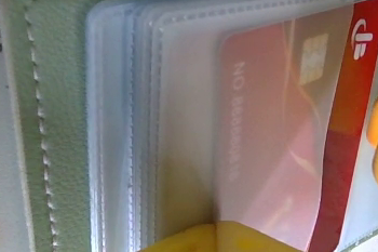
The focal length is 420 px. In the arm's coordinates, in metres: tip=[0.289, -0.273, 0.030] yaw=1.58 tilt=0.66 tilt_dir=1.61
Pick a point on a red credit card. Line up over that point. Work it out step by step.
Red credit card: at (356, 102)
Going straight down, the gripper lands at: (181, 210)
Offset right in the picture ≈ 0.052 m
Offset up in the picture ≈ 0.018 m
Picture right, in the arm's axes = (cos(yaw), sin(yaw)) = (cos(1.58), sin(1.58)) = (-0.009, 1.000)
Picture up, in the arm's axes = (-sin(yaw), cos(yaw)) = (-1.000, -0.009)
Move = offset right · picture right + offset up · picture up = 0.052 · (-0.009, 1.000) + 0.018 · (-1.000, -0.009) = (-0.018, 0.052) m
Goal = tip + move = (0.289, -0.273) + (-0.018, 0.052) = (0.271, -0.221) m
Distance to move = √((-0.018)² + 0.052²) = 0.055 m
Already lined up (within 0.02 m)? 0.055 ≥ 0.02, so no
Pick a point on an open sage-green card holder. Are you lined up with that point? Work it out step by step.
Open sage-green card holder: at (28, 123)
Going straight down, the gripper lands at: (181, 210)
Offset right in the picture ≈ -0.031 m
Offset up in the picture ≈ 0.036 m
Picture right, in the arm's axes = (cos(yaw), sin(yaw)) = (cos(1.58), sin(1.58)) = (-0.009, 1.000)
Picture up, in the arm's axes = (-sin(yaw), cos(yaw)) = (-1.000, -0.009)
Move = offset right · picture right + offset up · picture up = -0.031 · (-0.009, 1.000) + 0.036 · (-1.000, -0.009) = (-0.036, -0.031) m
Goal = tip + move = (0.289, -0.273) + (-0.036, -0.031) = (0.253, -0.304) m
Distance to move = √((-0.036)² + (-0.031)²) = 0.048 m
Lined up (within 0.02 m)? 0.048 ≥ 0.02, so no
